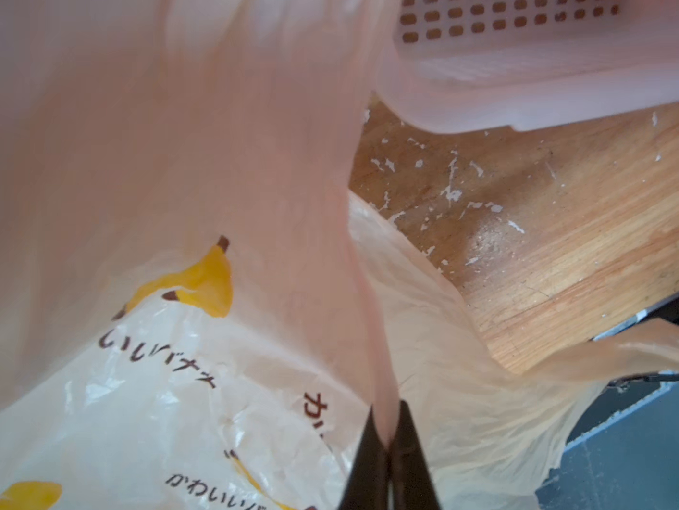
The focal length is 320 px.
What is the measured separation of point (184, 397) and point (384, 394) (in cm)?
9.8

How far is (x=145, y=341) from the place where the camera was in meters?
0.14

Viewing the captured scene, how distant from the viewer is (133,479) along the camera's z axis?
0.513 feet

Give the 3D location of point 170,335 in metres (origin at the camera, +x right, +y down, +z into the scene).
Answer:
(-0.063, 0.028, 0.138)

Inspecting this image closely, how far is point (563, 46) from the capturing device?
0.20m

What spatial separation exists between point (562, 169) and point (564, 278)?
0.317 ft

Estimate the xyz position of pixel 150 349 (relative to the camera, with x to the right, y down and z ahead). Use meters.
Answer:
(-0.071, 0.033, 0.141)

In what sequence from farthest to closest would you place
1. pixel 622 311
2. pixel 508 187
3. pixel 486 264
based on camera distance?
pixel 622 311 → pixel 486 264 → pixel 508 187

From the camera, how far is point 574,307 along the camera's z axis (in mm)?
286

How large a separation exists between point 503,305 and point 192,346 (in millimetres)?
246

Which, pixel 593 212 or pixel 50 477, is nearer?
pixel 50 477

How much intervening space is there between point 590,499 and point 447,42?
1.719 feet

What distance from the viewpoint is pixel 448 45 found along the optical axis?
0.20 m

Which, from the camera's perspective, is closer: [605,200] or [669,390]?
[605,200]

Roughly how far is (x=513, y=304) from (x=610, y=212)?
4.60 inches

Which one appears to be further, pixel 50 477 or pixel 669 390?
pixel 669 390

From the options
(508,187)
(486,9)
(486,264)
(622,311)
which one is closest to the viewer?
(486,9)

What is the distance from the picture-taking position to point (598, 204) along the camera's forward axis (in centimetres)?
25.3

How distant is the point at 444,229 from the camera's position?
0.25m

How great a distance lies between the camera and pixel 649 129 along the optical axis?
0.773 ft

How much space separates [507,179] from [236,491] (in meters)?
0.25

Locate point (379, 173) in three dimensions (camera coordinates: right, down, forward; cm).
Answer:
(3.0, -5.5, 22.7)

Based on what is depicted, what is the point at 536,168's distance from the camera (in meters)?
0.24
